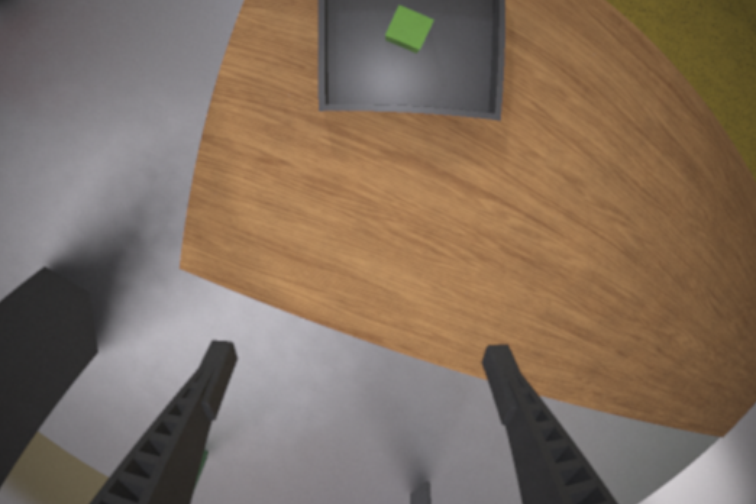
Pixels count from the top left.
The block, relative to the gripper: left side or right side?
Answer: right
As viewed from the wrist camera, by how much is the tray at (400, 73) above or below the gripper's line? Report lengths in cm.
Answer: 9.7 up
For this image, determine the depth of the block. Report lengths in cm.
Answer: 24.9
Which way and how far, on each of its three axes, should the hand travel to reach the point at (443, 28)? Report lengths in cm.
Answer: 7.9 right, 14.8 up and 27.3 forward
